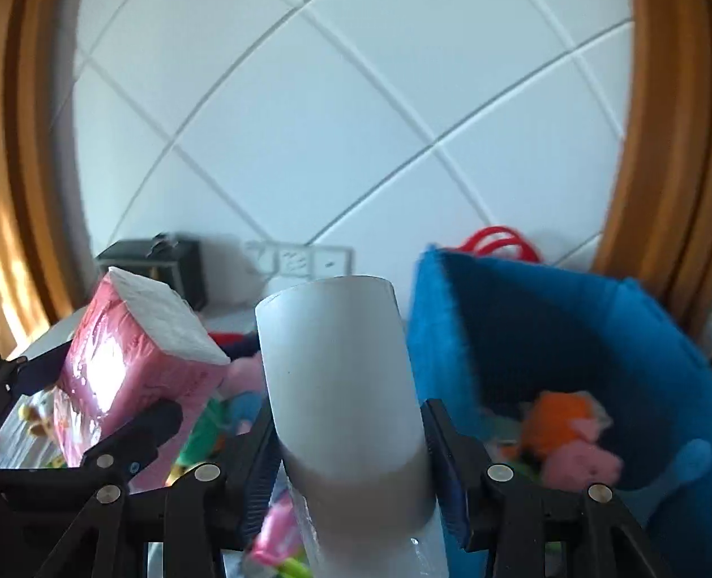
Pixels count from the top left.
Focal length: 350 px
which is nearer, the blue crate at (577, 357) or point (445, 475)

Point (445, 475)

The white cylinder is how far from the camera?

8.2 centimetres

